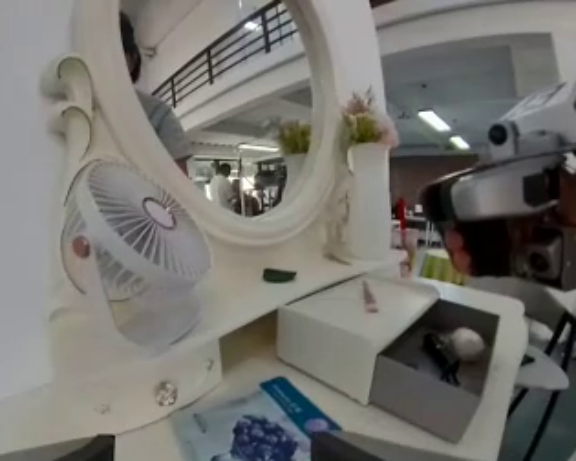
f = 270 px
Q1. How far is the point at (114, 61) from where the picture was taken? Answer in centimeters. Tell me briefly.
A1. The range from the camera to the point at (114, 61) is 28.6 cm.

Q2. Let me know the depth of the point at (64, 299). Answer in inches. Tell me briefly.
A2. In camera coordinates, the point at (64, 299) has a depth of 10.0 in.

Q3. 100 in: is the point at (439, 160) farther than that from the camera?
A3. Yes

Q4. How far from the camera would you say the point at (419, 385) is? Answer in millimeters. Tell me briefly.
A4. Relative to the camera, the point at (419, 385) sits at a depth of 241 mm.

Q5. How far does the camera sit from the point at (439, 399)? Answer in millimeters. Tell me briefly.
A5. The point at (439, 399) has a depth from the camera of 227 mm.

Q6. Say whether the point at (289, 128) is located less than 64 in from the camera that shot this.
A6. Yes

